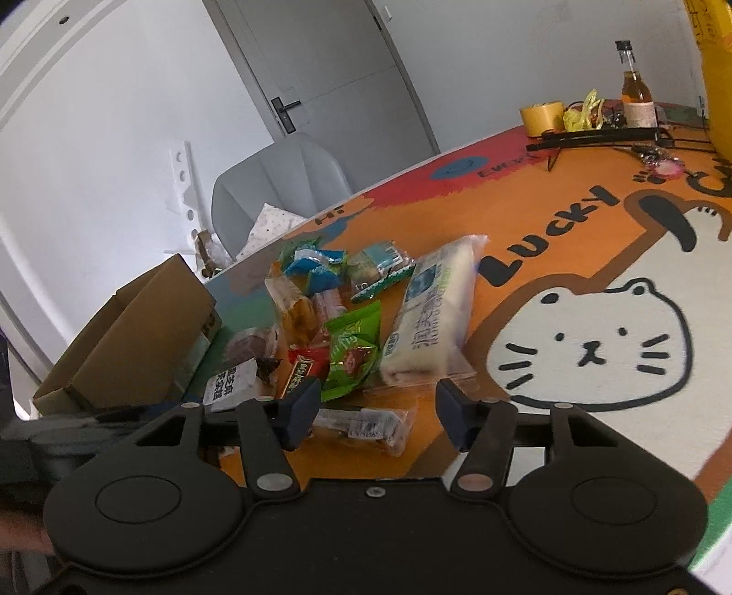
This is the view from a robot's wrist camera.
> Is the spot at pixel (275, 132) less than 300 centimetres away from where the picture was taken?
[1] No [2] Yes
[2]
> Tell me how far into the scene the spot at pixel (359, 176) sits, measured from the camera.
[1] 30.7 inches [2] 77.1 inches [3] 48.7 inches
[2]
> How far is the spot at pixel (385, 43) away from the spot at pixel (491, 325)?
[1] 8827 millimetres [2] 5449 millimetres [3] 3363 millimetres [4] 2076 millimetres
[4]
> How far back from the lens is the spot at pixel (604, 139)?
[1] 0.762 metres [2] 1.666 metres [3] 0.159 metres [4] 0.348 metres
[4]
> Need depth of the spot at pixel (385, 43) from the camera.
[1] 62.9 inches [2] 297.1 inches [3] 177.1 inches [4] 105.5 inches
[1]
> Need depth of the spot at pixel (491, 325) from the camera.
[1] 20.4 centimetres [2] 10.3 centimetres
[1]
